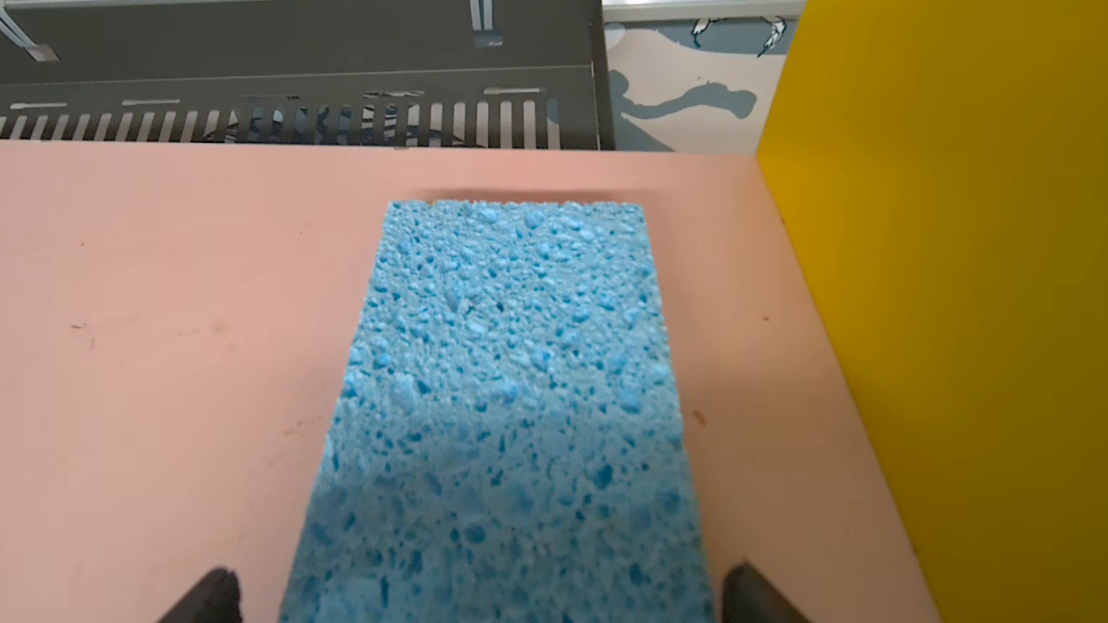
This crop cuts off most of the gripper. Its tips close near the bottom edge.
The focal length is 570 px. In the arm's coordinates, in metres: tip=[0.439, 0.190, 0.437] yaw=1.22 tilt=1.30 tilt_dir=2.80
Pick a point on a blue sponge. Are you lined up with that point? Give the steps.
Blue sponge: at (498, 598)
Where the gripper would land if lowered straight down: (485, 602)
Error right in the picture ≈ 0.002 m
Error up in the picture ≈ 0.001 m
Picture right, in the arm's axes = (cos(yaw), sin(yaw)) = (cos(1.22), sin(1.22)) = (0.344, 0.939)
Picture up, in the arm's axes = (-sin(yaw), cos(yaw)) = (-0.939, 0.344)
Move = error right * picture right + error up * picture up = 0.002 * (0.344, 0.939) + 0.001 * (-0.939, 0.344) = (0.000, 0.002) m
Target = tip + move = (0.439, 0.190) + (0.000, 0.002) = (0.439, 0.192) m
Distance to move = sqrt(0.000^2 + 0.002^2) = 0.002 m
Lined up (within 0.02 m)? 0.002 < 0.02, so yes
